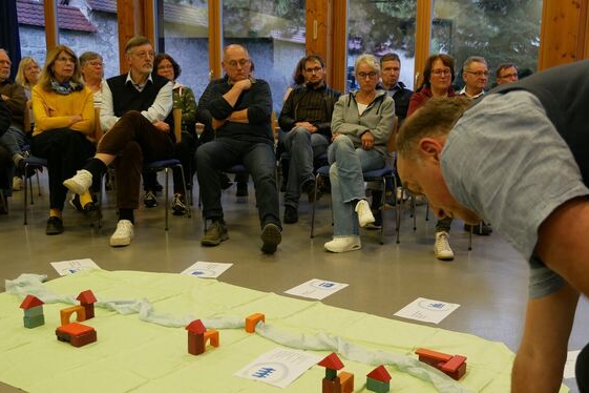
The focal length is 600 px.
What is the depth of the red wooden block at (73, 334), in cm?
202.7
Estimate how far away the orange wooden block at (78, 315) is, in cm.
216.0
